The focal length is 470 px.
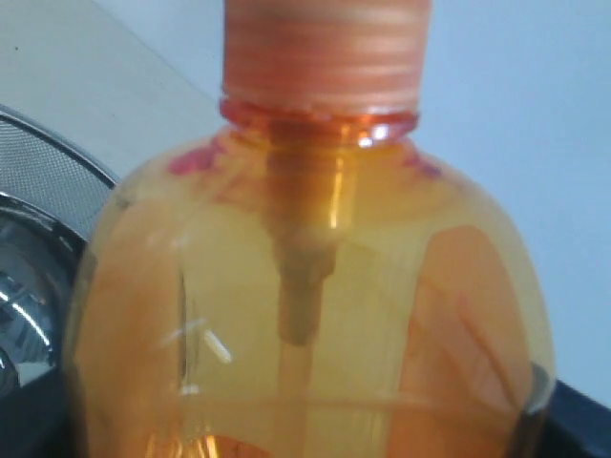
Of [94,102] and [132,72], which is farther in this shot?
[132,72]

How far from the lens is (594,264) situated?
1.657 ft

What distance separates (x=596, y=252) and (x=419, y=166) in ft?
0.666

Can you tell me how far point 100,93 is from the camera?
1.482 feet

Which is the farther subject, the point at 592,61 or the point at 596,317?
the point at 596,317

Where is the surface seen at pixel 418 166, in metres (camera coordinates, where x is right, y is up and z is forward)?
(0.128, 0.046, 0.525)

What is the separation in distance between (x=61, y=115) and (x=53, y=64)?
87mm

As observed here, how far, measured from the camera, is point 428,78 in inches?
19.51

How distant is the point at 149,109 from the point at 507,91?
1.187 feet

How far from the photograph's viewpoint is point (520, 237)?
51.9cm

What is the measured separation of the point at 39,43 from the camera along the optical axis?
0.456 meters

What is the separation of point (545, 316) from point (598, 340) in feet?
0.200

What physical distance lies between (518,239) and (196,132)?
0.370 m

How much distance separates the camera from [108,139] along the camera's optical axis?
1.315ft

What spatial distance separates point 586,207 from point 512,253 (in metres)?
0.086

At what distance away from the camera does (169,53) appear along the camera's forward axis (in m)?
0.582

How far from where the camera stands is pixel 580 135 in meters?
0.467

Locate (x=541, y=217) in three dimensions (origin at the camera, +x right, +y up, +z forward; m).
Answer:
(0.253, -0.010, 0.506)

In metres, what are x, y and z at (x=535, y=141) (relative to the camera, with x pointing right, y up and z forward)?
(0.235, 0.067, 0.483)

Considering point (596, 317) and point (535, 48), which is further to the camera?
point (596, 317)

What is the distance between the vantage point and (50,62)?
0.441 meters
